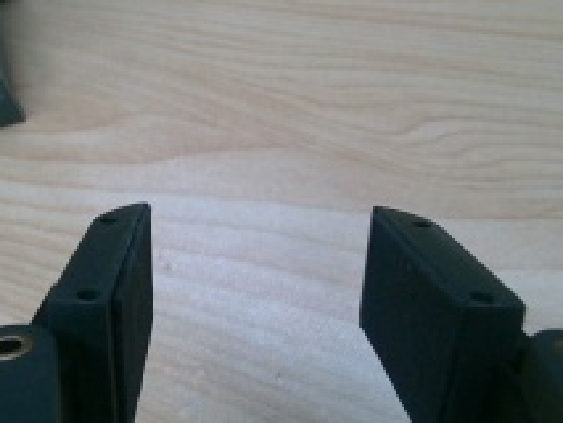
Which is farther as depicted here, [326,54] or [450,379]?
[326,54]

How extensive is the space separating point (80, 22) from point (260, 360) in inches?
6.73

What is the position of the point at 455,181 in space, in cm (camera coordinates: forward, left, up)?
(17.7, -5.1, 0.9)

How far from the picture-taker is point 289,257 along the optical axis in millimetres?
166

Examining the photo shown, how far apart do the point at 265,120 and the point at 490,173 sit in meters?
0.07

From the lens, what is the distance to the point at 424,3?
22.5 centimetres

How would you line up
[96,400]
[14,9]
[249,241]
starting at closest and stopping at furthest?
[96,400] < [249,241] < [14,9]

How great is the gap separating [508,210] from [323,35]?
3.74 inches

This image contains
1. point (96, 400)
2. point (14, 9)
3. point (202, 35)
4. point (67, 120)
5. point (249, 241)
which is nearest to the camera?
point (96, 400)

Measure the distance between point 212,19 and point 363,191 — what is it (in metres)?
0.10

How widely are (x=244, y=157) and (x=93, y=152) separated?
54 millimetres

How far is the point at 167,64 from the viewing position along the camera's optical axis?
0.22 metres

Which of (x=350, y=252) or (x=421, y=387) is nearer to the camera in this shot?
(x=421, y=387)

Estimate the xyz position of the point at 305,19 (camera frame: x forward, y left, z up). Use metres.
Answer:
(0.226, -0.008, 0.074)

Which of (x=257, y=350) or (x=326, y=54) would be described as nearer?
(x=257, y=350)

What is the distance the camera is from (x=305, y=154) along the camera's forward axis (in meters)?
0.19

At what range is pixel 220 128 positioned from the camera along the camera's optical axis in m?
0.20

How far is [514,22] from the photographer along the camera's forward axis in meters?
0.21

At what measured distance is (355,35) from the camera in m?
0.22

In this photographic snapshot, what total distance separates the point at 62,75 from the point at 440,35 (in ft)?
0.47

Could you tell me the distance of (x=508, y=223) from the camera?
0.17 m

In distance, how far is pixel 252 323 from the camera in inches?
6.09

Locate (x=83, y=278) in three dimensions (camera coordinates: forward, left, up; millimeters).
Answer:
(75, 27, -9)
